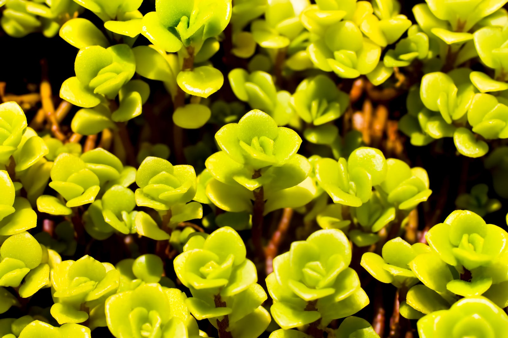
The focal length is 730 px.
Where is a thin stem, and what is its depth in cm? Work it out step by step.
Location: (179, 104)
Edges: (177, 160), (188, 47)
Size in pixels = sqrt((188 - 177)^2 + (160 - 47)^2) = 114 px
Physical size ≈ 2.0 cm
Depth = focal length * physical size / size in pixels = 730 * 2.0 / 114 = 12.8 cm
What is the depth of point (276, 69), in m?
0.141
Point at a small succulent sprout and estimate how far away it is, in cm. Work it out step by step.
Location: (222, 282)
Edges: (195, 236), (254, 335)
Size in pixels = sqrt((254 - 195)^2 + (335 - 236)^2) = 115 px
Physical size ≈ 1.7 cm
Depth = focal length * physical size / size in pixels = 730 * 1.7 / 115 = 10.8 cm
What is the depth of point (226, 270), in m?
0.102
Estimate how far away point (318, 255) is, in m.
0.106
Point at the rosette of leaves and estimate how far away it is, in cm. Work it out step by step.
Location: (258, 166)
Edges: (212, 154), (313, 183)
Size in pixels = sqrt((313 - 212)^2 + (183 - 154)^2) = 105 px
Physical size ≈ 1.6 cm
Depth = focal length * physical size / size in pixels = 730 * 1.6 / 105 = 11.1 cm
